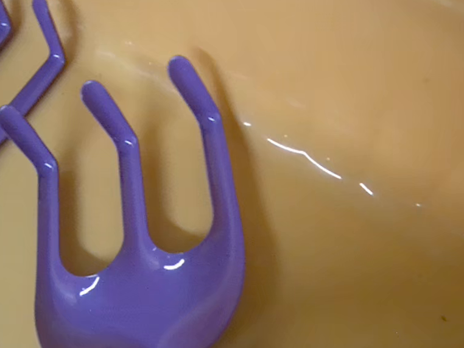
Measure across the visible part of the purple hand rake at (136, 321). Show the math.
True span: about 7.0 cm
Opposite edges: (39, 339), (236, 303)
Span in the image = sqrt((236 - 39)^2 + (339 - 303)^2) = 200 px
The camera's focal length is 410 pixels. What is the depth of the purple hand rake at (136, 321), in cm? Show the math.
Depth = focal length * true span / span in the image = 410 * 7.0 / 200 = 14.3 cm
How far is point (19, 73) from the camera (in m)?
0.180
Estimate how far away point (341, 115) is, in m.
0.137
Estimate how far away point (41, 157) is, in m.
0.156
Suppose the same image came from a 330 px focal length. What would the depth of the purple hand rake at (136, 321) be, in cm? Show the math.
Depth = focal length * true span / span in the image = 330 * 7.0 / 200 = 11.6 cm
